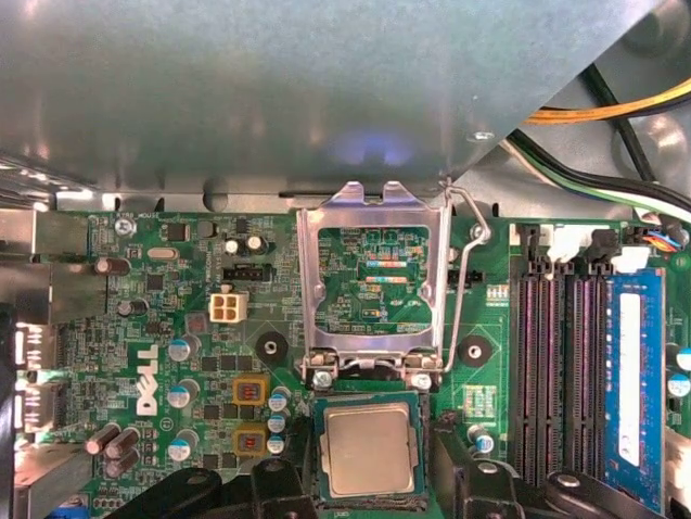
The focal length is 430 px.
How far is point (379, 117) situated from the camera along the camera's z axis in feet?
0.266

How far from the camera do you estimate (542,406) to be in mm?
152

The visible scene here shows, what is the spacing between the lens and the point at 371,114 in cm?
7.9

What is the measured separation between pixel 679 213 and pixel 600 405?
73mm

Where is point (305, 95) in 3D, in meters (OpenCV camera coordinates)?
(-0.007, -0.027, 0.071)

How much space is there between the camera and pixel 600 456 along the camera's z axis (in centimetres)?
14.9

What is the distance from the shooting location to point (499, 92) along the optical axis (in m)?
0.068

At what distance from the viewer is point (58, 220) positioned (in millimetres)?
146

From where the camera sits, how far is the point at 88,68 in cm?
6.4

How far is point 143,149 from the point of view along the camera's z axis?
107 millimetres

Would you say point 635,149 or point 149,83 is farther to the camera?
point 635,149

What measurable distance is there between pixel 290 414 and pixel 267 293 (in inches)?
1.78

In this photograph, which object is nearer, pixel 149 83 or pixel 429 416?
pixel 149 83

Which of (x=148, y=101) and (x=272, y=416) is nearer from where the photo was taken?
(x=148, y=101)

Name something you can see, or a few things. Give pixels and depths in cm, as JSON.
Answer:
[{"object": "grey case wall", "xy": [269, 86], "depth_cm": 6.8}, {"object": "blue-labelled stick", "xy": [632, 379], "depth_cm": 13.4}, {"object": "cpu", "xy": [368, 450], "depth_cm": 14.8}, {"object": "green motherboard", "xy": [192, 325], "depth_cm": 15.5}]

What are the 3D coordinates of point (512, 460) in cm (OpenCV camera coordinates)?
(6.1, 7.4, 15.5)

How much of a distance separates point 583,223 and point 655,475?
0.276 feet

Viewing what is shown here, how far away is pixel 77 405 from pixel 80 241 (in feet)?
0.202
